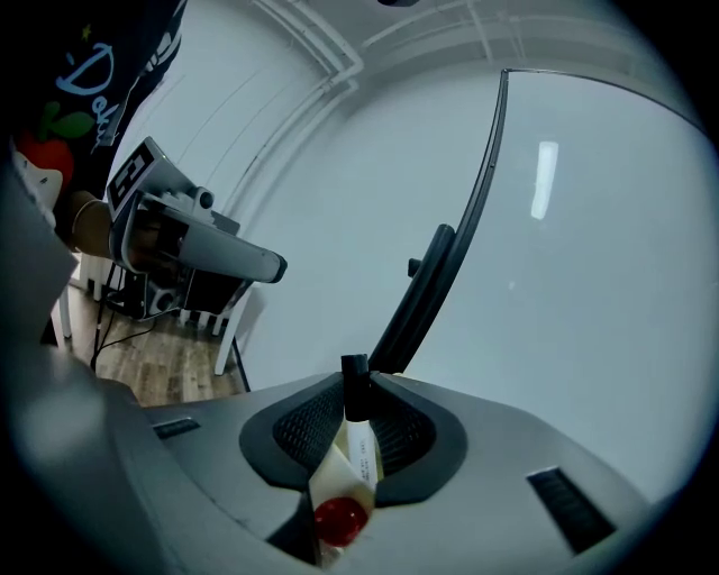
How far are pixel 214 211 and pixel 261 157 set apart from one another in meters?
0.564

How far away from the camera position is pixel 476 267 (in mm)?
417

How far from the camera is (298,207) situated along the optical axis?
1.202 m

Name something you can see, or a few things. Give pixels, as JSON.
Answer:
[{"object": "whiteboard marker", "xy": [357, 439]}]

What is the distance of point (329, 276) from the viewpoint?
30.20 inches

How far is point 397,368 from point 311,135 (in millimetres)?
1864

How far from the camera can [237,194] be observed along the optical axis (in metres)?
1.048

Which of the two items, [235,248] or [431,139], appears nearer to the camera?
[235,248]

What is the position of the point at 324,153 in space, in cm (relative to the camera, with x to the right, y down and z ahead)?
(-33.9, -123.1, 130.4)

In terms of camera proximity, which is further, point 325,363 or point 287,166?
point 287,166

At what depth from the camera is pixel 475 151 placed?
1.610ft

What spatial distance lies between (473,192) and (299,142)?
65.54 inches

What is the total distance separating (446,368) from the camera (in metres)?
0.392

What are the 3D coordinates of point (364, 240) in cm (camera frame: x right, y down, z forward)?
(1.5, -19.5, 70.3)

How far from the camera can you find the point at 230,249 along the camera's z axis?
110mm

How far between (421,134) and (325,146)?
1.080 meters

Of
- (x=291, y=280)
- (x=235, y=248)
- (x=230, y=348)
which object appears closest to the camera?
(x=235, y=248)

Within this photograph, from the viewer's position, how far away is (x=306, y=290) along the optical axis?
0.840 meters
